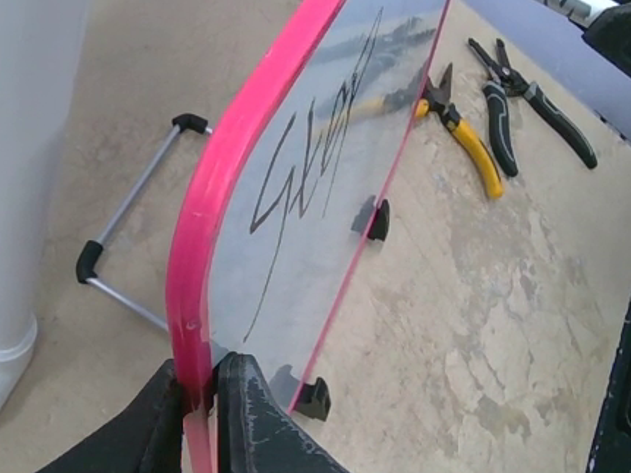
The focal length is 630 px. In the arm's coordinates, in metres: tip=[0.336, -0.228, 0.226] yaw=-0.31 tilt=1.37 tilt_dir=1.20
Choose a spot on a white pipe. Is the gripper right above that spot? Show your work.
White pipe: at (16, 126)
Where the gripper would land: (211, 366)
Error right in the image ≈ -0.054 m
Error up in the image ≈ 0.060 m
Image right, in the arm's axes = (cos(yaw), sin(yaw)) = (cos(-0.31), sin(-0.31)) = (0.952, -0.305)
Image up, in the arm's axes = (-sin(yaw), cos(yaw)) = (0.305, 0.952)
Move = error right × image right + error up × image up = -0.054 × (0.952, -0.305) + 0.060 × (0.305, 0.952) = (-0.033, 0.074) m
Goal = tip + move = (0.336, -0.228) + (-0.033, 0.074) = (0.303, -0.154) m
Length of the move = √((-0.033)² + 0.074²) = 0.081 m
Lined up (within 0.02 m)? 0.081 ≥ 0.02, so no
